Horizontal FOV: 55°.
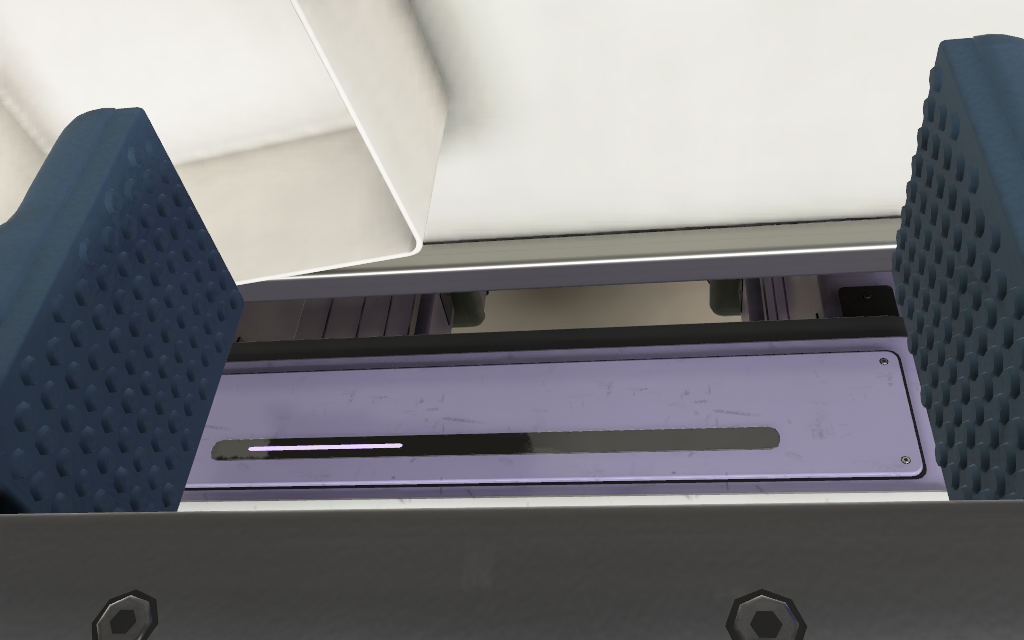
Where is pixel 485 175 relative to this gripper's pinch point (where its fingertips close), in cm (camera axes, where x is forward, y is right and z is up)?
(46.6, -1.9, 7.1)

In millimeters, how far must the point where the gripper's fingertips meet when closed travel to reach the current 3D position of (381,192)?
398

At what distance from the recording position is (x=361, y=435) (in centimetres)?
62.5

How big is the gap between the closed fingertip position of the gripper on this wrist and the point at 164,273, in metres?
0.049

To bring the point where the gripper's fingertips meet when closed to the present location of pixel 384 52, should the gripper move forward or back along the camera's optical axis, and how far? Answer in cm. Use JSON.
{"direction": "forward", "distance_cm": 33.0}

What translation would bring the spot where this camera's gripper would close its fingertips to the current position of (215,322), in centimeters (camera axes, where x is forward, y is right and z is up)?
(0.9, -4.5, -1.8)

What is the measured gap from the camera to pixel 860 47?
0.511 metres

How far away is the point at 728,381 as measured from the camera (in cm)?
61.0

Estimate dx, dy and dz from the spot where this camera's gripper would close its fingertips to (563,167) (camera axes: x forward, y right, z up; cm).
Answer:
(45.7, 2.8, 7.4)

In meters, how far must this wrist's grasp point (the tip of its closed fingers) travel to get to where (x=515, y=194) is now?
0.480

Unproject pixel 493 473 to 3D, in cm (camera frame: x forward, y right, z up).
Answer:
(59.1, -1.1, -9.3)

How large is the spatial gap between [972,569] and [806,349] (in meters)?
0.581

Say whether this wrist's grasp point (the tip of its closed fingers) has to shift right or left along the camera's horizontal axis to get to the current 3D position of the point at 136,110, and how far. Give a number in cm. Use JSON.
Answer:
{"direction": "left", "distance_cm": 5.0}

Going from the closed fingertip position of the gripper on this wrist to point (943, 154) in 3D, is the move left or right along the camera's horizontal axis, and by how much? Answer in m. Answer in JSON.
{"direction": "right", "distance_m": 0.044}

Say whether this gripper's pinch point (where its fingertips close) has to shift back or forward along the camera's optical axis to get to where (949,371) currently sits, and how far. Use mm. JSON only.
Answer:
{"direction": "back", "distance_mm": 22}

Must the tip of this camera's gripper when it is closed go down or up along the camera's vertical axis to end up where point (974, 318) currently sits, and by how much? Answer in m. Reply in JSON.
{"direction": "down", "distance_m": 0.017}

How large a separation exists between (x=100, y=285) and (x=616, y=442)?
499 millimetres

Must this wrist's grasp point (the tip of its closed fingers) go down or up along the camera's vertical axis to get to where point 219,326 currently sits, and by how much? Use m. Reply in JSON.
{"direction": "down", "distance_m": 0.018}

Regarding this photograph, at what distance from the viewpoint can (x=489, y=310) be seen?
6.187 feet
